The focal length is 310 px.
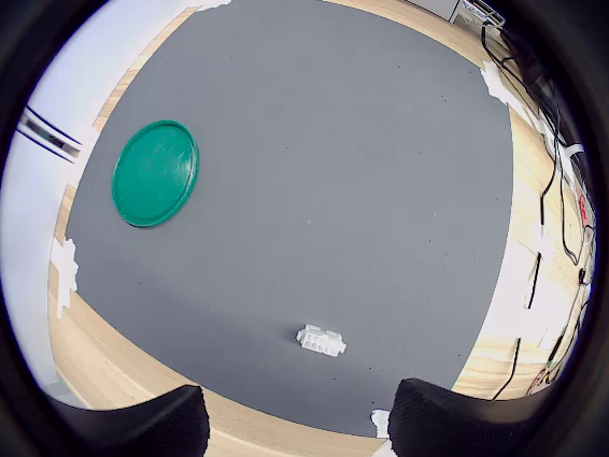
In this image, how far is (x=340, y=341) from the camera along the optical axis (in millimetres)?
173

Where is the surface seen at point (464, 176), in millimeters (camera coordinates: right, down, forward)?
(125, -41, 201)

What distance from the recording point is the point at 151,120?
21.4cm

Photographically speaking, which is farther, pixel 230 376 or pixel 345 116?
pixel 345 116

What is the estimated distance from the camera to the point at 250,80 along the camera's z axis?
0.214 m

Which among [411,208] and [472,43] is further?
[472,43]

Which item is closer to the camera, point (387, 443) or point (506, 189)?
point (387, 443)

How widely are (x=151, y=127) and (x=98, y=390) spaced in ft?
0.936

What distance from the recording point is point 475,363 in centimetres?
18.3

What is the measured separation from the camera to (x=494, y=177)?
0.201 meters

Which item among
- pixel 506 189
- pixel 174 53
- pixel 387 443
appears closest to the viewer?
pixel 387 443

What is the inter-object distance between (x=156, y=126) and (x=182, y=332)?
0.164m

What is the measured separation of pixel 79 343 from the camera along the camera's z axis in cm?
19.1

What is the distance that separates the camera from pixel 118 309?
0.640 feet

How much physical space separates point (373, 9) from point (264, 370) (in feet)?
1.209

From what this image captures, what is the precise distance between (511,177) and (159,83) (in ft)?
1.118

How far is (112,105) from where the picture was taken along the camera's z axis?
8.65 inches

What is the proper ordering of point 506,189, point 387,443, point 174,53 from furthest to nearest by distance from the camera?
1. point 174,53
2. point 506,189
3. point 387,443

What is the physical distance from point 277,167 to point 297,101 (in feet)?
0.183

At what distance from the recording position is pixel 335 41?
21.9cm

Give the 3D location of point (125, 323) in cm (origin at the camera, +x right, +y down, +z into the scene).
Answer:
(-14.7, 7.8, 19.4)

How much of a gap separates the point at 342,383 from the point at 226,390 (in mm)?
85

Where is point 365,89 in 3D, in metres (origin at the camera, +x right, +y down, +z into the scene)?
(0.048, -0.109, 0.211)
